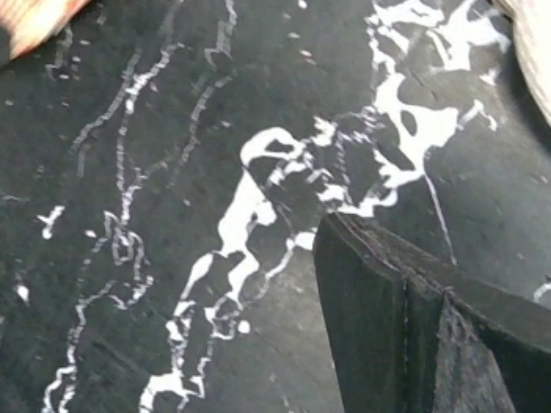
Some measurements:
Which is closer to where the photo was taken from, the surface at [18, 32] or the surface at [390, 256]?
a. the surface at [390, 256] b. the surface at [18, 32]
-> a. the surface at [390, 256]
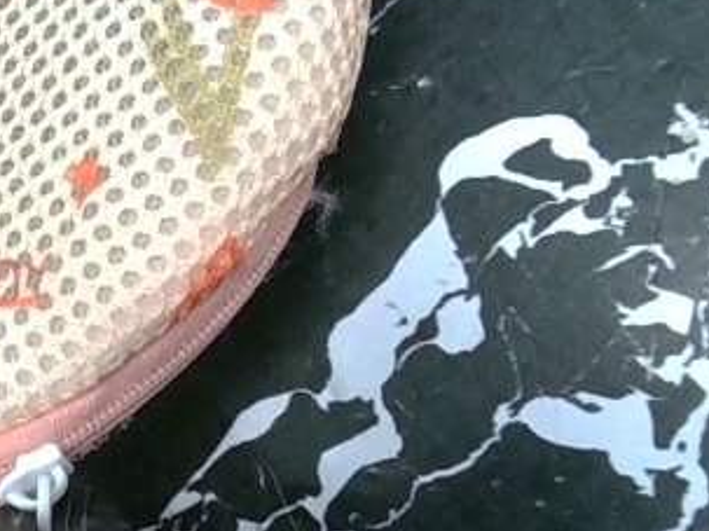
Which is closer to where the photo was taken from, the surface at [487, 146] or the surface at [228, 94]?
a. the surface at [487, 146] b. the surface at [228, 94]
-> b. the surface at [228, 94]
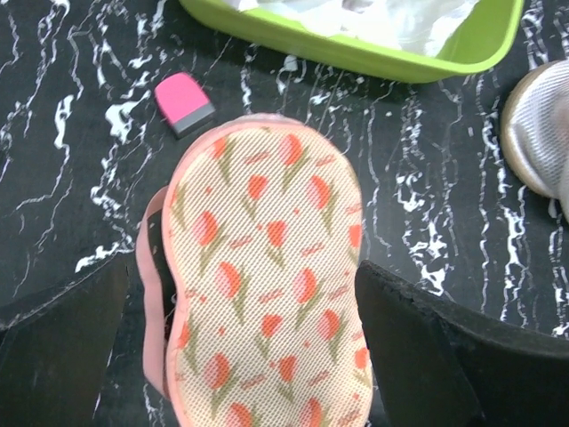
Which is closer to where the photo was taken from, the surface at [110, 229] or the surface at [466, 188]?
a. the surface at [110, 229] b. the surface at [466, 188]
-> a. the surface at [110, 229]
